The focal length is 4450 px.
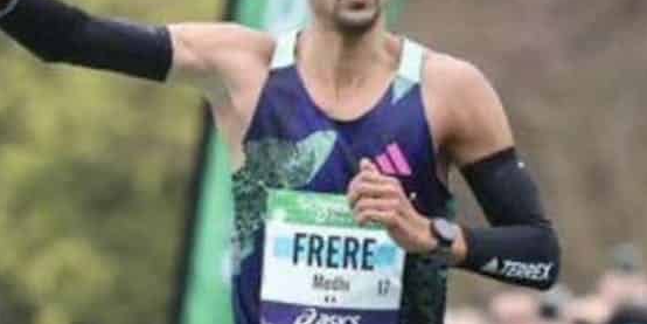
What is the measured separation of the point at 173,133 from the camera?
138ft

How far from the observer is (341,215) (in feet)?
34.7

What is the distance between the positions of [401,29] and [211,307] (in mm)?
18636

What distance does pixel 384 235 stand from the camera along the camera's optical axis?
1057cm

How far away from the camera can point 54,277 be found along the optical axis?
4226 cm

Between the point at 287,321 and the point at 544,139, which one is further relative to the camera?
the point at 544,139

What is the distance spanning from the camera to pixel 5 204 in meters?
42.7

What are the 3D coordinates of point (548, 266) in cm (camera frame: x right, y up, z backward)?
(53, -25, -1058)

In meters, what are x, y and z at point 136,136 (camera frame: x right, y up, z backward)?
(-1.78, 0.24, -42.25)

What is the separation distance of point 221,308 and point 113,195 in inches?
1111

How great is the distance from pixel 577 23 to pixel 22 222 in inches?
364

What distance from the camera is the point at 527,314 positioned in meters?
18.5

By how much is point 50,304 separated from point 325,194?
32120mm

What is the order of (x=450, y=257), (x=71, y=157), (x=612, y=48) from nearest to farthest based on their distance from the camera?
(x=450, y=257) < (x=612, y=48) < (x=71, y=157)

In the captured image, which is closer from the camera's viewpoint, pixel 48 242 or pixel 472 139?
pixel 472 139

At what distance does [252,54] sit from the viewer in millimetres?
10731

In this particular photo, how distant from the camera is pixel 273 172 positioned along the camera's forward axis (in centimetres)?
1060

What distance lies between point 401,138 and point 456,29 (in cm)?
2557

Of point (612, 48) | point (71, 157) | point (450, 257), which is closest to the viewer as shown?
point (450, 257)

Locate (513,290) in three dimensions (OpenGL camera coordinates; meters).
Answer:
(1.12, -0.76, -26.27)

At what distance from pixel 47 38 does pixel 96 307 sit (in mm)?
32523

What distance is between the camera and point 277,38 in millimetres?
10825
